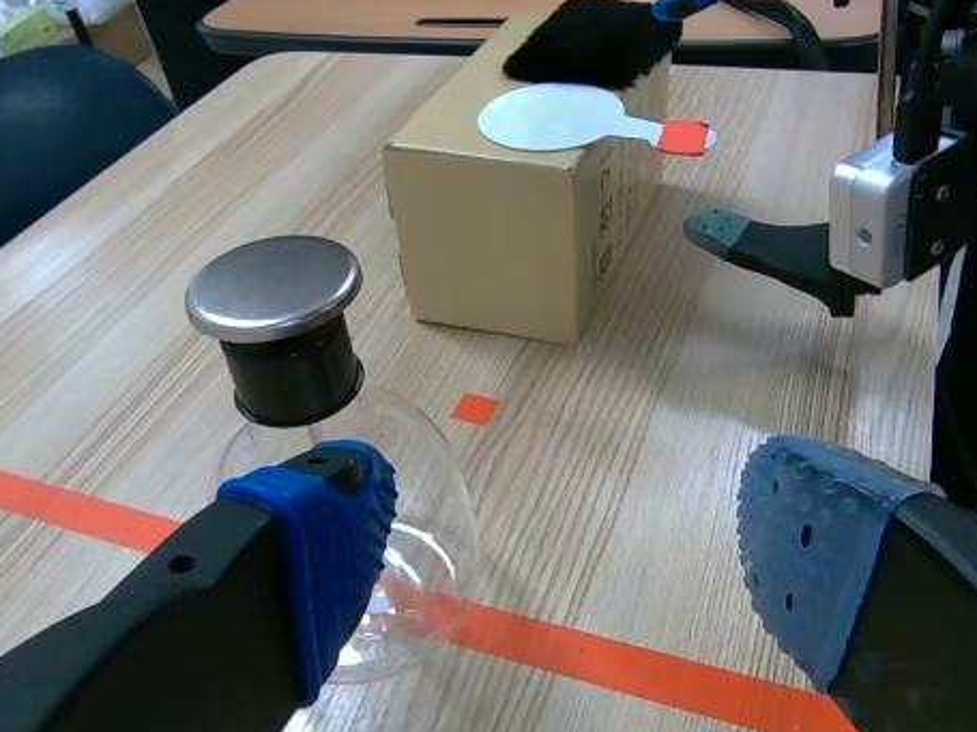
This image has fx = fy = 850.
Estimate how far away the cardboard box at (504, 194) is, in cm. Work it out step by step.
True size ~ 13.0 cm
Opposite edges: (418, 111), (602, 289)
Size in the image = sqrt((602 - 418)**2 + (289 - 111)**2) = 256 px
Distance = focal length * true size / size in the image = 850 * 13.0 / 256 = 43.2 cm
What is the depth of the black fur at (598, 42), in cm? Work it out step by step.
True size ~ 7.5 cm
Opposite edges: (529, 37), (670, 48)
Size in the image = sqrt((670 - 529)**2 + (48 - 37)**2) = 141 px
Distance = focal length * true size / size in the image = 850 * 7.5 / 141 = 45.2 cm
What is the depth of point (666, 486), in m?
0.37
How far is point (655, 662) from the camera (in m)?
0.31
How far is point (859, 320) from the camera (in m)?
0.44
